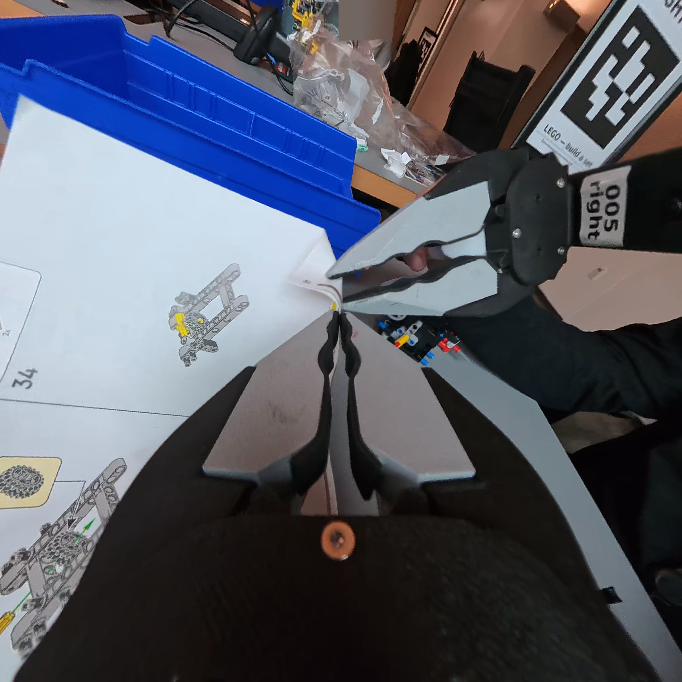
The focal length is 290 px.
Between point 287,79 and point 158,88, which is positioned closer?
point 158,88

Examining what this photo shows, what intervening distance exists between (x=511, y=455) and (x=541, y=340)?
307 mm

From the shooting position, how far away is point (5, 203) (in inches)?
5.12

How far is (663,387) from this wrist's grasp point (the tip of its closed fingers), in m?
0.398

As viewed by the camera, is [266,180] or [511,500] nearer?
[511,500]

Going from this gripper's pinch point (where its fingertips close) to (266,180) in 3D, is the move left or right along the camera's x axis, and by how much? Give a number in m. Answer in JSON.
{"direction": "left", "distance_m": 0.060}

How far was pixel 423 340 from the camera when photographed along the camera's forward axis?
0.288 m

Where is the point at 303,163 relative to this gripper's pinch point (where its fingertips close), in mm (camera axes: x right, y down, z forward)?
(-52, -233, 249)

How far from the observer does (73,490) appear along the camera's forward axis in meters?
0.135

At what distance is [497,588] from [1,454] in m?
0.202

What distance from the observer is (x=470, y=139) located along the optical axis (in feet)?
3.147

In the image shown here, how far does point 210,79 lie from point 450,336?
1.333ft

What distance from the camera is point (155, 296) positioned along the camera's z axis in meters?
0.154

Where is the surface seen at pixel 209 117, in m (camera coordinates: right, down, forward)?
(-0.164, -0.279, 0.356)

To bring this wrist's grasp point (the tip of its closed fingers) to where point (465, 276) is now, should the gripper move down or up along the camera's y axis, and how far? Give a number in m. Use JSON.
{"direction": "up", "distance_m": 0.023}

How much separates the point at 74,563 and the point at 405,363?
0.161m

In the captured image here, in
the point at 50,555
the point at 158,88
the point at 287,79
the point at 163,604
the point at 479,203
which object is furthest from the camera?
the point at 287,79

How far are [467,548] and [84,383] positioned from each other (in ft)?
0.668

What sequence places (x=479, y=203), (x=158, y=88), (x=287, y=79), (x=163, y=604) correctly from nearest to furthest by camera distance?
1. (x=163, y=604)
2. (x=479, y=203)
3. (x=158, y=88)
4. (x=287, y=79)

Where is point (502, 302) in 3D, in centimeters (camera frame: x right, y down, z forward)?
(10.3, -2.4, 18.2)

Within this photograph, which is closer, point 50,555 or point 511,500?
point 511,500

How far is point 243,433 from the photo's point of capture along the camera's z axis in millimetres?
73

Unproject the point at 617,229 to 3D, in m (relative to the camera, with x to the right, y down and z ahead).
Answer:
(0.148, -0.059, 0.153)

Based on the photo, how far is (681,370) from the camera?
0.309 meters

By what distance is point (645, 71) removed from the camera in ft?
1.729

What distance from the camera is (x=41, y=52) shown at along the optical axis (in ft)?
0.701

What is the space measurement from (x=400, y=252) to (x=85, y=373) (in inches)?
7.56
